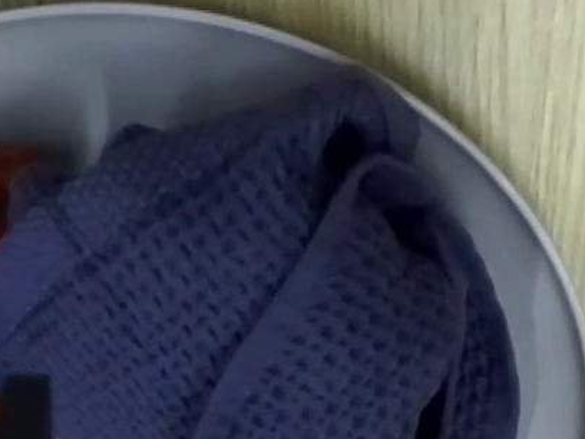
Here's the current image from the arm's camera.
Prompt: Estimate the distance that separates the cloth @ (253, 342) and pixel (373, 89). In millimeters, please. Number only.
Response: 61

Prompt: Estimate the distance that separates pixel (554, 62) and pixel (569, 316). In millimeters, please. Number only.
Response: 65

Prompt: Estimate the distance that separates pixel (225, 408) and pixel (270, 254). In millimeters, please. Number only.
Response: 34

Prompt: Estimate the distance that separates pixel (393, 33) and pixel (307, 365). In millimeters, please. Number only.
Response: 91

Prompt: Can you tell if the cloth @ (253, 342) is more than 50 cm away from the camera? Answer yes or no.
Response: No

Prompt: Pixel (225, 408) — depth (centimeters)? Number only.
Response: 21.9

